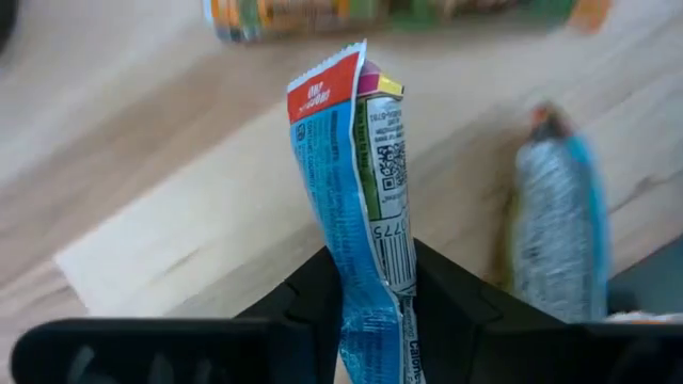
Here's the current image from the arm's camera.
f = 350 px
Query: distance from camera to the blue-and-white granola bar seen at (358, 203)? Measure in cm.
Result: about 8.1cm
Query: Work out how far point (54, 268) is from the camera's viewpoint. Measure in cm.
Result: about 14.6cm
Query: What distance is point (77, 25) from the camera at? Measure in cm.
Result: about 13.6cm
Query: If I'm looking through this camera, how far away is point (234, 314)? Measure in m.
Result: about 0.144m
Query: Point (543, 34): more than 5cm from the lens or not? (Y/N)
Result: Y
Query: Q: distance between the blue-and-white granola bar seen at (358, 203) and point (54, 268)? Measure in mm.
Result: about 146mm
